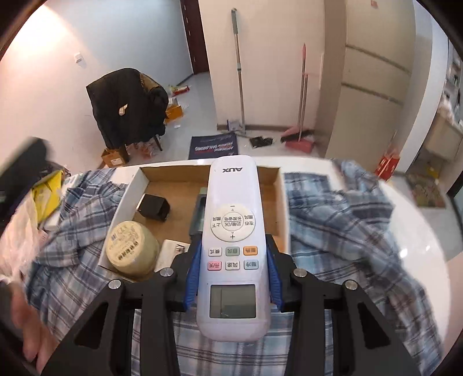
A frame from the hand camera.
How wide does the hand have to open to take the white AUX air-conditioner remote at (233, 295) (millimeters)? 38mm
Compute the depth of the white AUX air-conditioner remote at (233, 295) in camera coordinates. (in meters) 0.085m
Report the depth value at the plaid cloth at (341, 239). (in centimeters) 18.9cm
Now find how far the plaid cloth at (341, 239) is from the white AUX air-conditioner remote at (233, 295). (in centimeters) 17.4cm
